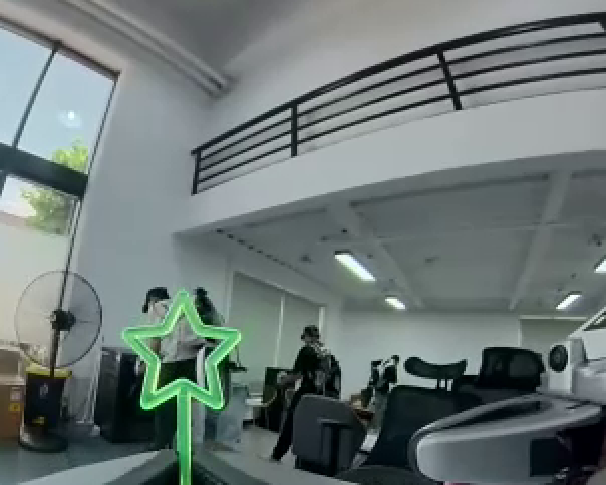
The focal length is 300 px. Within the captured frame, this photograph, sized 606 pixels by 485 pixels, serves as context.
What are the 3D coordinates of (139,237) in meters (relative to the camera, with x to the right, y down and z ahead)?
(-1.985, -0.123, 3.406)

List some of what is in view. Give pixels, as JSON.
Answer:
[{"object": "star stick", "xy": [185, 465]}]

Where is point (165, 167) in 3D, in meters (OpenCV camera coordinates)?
(-1.822, -1.119, 3.940)

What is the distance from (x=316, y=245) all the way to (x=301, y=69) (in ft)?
7.973

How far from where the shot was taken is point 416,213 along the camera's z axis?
3.668 m

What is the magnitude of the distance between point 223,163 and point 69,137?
6.801 ft

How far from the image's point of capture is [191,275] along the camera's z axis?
13.321 ft

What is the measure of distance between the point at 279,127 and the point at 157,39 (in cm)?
214.6

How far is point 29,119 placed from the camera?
2535 millimetres

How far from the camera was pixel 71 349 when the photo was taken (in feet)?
6.351

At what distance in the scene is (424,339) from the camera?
705.5 centimetres

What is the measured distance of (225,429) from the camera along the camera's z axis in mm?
3437

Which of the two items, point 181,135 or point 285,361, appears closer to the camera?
point 181,135

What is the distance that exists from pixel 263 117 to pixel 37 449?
4.260 meters

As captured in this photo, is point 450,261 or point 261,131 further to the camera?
point 450,261

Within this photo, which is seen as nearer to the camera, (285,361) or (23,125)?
(23,125)

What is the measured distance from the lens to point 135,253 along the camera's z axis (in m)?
3.318

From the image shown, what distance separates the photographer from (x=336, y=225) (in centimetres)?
400.5
